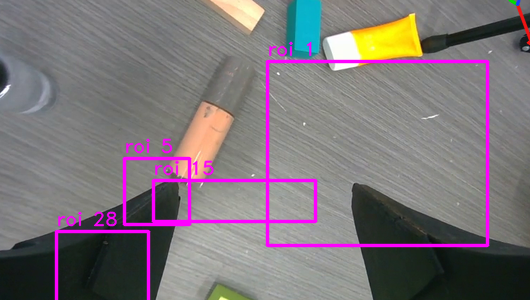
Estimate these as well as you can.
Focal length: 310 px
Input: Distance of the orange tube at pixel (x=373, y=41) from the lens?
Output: about 304 mm
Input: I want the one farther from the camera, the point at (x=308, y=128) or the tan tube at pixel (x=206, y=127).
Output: the point at (x=308, y=128)
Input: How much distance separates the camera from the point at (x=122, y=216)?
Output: about 98 mm
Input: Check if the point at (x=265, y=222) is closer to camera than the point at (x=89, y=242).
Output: no
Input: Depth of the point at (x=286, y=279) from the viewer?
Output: about 306 mm
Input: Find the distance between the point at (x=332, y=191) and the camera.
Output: about 318 mm
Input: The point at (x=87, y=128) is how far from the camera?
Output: about 254 mm
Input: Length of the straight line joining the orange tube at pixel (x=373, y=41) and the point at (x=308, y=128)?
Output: about 108 mm
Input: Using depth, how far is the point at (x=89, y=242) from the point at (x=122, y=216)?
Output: about 21 mm
